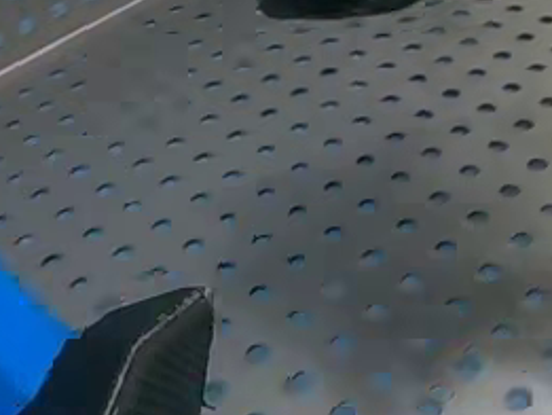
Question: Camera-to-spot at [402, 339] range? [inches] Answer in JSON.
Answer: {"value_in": 8.4}

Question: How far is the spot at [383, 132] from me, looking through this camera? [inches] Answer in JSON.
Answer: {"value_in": 11.0}

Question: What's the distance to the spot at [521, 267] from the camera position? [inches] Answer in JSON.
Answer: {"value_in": 8.9}

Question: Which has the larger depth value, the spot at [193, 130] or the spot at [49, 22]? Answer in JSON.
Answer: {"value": "spot at [49, 22]"}

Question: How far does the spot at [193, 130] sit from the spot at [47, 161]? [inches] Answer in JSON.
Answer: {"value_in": 2.0}

